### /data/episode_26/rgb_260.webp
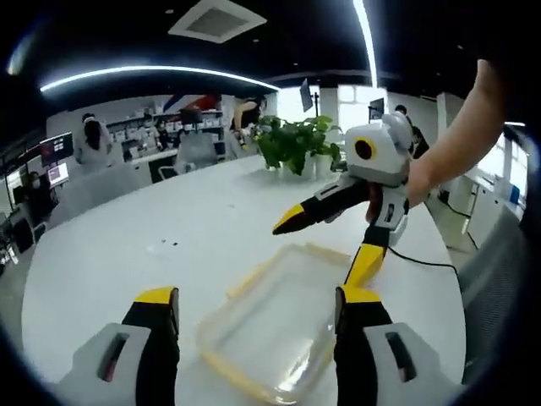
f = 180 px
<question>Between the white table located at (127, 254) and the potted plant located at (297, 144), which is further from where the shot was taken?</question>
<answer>potted plant</answer>
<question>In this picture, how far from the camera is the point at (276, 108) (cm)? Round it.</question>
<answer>525</answer>
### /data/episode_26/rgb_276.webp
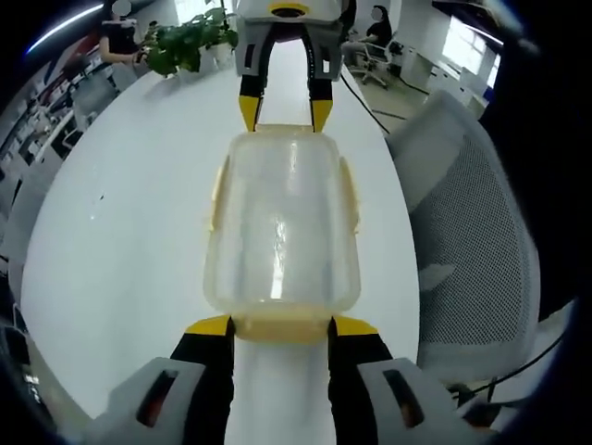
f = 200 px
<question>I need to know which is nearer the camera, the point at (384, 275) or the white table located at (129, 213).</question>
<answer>point at (384, 275)</answer>
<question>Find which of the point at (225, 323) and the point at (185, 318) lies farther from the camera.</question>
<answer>point at (185, 318)</answer>
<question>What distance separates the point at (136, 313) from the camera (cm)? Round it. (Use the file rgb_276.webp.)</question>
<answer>19</answer>
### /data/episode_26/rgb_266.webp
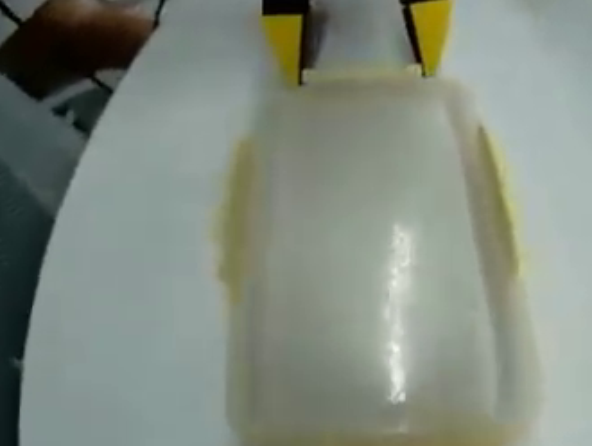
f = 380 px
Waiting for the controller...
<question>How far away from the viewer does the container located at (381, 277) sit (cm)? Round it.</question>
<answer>14</answer>
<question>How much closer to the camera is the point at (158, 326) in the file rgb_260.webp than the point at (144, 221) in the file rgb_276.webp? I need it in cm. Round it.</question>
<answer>20</answer>
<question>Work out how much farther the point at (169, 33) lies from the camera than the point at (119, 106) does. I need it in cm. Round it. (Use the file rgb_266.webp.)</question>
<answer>4</answer>
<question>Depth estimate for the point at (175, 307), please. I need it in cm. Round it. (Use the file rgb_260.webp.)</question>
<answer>8</answer>
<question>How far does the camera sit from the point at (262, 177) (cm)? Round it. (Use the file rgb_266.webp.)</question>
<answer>18</answer>
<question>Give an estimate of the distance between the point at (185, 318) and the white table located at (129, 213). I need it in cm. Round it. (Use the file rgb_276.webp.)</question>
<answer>22</answer>
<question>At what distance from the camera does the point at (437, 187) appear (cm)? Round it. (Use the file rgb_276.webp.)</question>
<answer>25</answer>
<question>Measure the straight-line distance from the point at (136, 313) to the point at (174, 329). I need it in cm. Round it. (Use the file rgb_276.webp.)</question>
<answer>7</answer>
